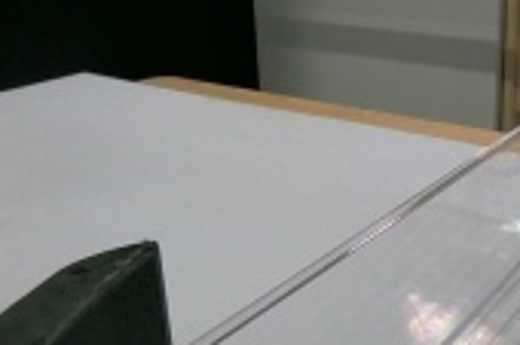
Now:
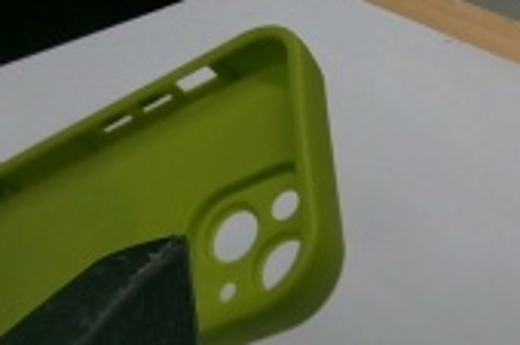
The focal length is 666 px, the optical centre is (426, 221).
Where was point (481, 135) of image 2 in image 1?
[215, 142]
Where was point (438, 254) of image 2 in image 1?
[148, 200]
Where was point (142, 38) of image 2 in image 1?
out of view
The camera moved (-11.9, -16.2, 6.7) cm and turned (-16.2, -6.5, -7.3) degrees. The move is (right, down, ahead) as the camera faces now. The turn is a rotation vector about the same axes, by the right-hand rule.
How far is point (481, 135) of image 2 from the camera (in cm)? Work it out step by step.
Same point in image 1: (215, 142)
Lens distortion: small
Without the rotation = (215, 142) rotated by (16.2, 6.5, 7.3) degrees = (307, -79)
Parallax in y = -79 - 135 = -214 px
Pixels from centre = -79 - 221 = -300 px
Depth = (focal length * move down - pixels from centre * move ahead) / parallax = (666 * (-16.2) - (-300) * 6.7) / (-214) = (-10789.2 - (-2010)) / (-214) = -8779.2 / (-214) = 41.0 cm
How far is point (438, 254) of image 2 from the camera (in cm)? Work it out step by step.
Same point in image 1: (148, 200)
Lens distortion: small
Without the rotation = (148, 200) rotated by (16.2, 6.5, 7.3) degrees = (237, -22)
Parallax in y = -22 - 254 = -276 px
Pixels from centre = -22 - 221 = -243 px
Depth = (focal length * move down - pixels from centre * move ahead) / parallax = (666 * (-16.2) - (-243) * 6.7) / (-276) = (-10789.2 - (-1628.1)) / (-276) = -9161.1 / (-276) = 33.2 cm
